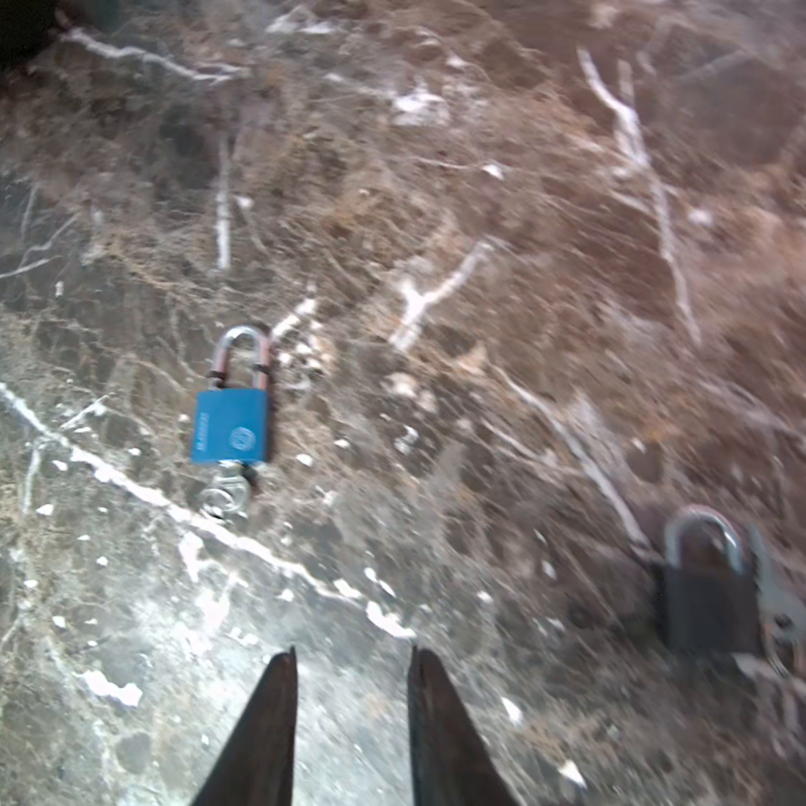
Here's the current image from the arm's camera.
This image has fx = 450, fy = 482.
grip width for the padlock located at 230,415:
0.04m.
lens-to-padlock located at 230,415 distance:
0.22m.
